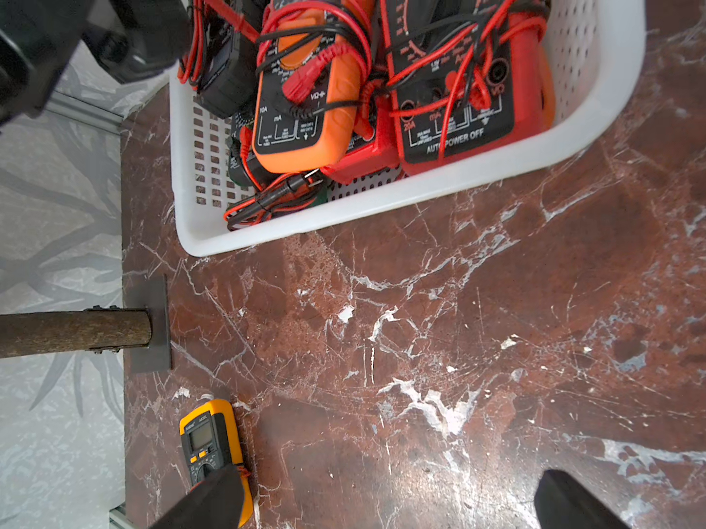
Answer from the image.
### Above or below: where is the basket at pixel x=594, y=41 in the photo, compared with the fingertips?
above

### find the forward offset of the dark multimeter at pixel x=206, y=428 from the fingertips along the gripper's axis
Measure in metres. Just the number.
0.235

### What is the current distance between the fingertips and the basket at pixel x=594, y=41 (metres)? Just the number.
0.178

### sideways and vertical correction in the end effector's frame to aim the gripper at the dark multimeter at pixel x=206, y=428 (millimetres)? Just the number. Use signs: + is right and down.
-226, 236

